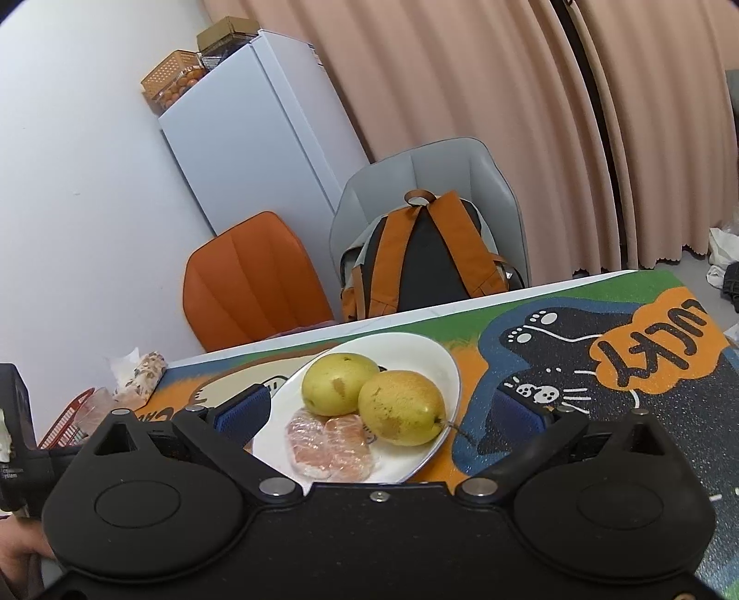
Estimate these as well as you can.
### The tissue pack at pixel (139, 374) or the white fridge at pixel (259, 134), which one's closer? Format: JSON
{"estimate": "tissue pack"}

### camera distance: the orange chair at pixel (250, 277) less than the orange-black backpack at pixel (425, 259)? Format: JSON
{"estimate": false}

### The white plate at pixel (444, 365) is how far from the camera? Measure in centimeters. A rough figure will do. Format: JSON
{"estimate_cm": 30}

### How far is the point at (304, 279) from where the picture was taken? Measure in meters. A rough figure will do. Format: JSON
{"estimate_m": 1.05}

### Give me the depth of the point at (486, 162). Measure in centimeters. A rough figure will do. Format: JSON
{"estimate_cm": 66}

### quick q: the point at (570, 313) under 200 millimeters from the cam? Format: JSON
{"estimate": false}

